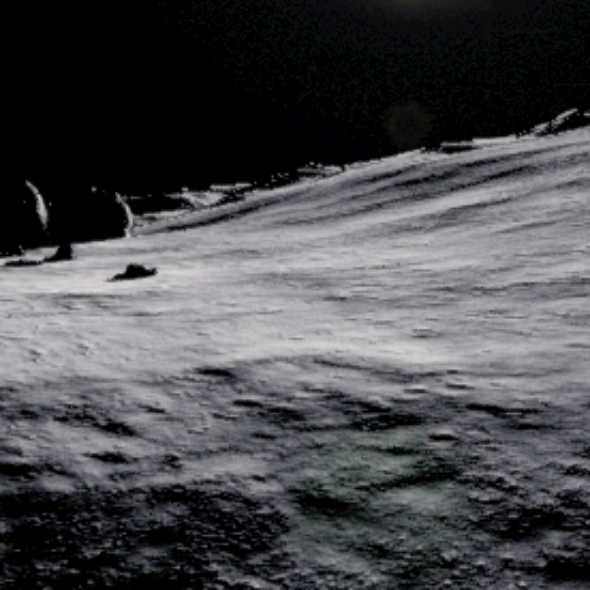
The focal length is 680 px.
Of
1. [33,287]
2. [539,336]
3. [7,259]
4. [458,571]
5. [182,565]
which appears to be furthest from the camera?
[7,259]

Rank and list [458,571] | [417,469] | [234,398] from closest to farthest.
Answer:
[458,571], [417,469], [234,398]

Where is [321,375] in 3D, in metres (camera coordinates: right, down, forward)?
(0.75, 1.84, 16.79)

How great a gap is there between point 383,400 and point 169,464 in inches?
173

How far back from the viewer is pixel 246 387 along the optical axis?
54.1ft

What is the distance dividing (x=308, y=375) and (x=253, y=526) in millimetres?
6071

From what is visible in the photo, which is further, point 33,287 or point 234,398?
point 33,287

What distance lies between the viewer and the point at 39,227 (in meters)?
71.7

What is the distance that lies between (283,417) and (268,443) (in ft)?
3.47

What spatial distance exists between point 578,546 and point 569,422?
375cm

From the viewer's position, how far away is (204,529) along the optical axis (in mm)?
11245

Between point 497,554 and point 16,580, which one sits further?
point 16,580

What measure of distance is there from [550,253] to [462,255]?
188 inches

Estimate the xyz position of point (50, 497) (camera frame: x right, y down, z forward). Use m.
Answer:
(-3.89, 3.23, 12.63)

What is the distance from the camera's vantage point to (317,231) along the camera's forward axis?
61.6 metres

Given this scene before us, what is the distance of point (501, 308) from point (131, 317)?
40.8 ft

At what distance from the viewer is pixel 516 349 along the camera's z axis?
16.7 metres

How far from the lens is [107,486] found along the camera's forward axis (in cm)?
1272

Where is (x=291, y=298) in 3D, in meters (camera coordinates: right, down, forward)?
(0.04, 0.02, 26.42)

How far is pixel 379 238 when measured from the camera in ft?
154

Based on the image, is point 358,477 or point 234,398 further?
point 234,398

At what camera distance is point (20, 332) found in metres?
22.7

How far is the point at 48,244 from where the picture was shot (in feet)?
237
